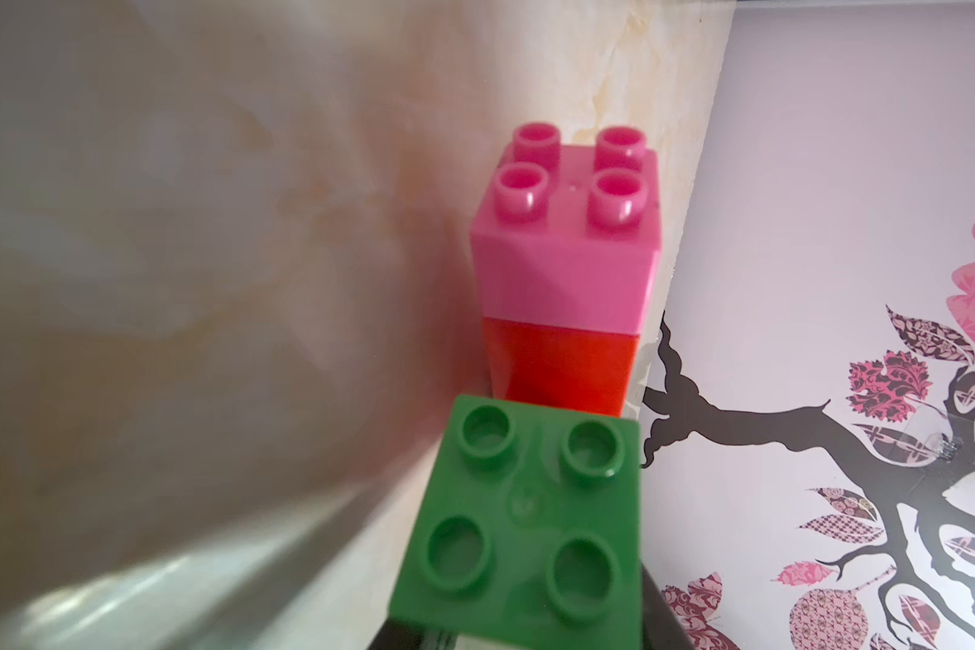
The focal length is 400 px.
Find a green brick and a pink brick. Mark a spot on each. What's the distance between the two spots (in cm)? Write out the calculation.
Green brick: pixel (462, 587), depth ≈ 5.6 cm
Pink brick: pixel (566, 224), depth ≈ 6.7 cm
Offset in the image plane ≈ 5.3 cm
Depth offset = 6.7 - 5.6 = 1.1 cm
Distance = sqrt(offset in the image plane^2 + depth offset^2) = sqrt(5.3^2 + 1.1^2) = 5.4 cm
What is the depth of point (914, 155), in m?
0.444
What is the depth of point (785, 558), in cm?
60.7
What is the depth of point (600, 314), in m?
0.076
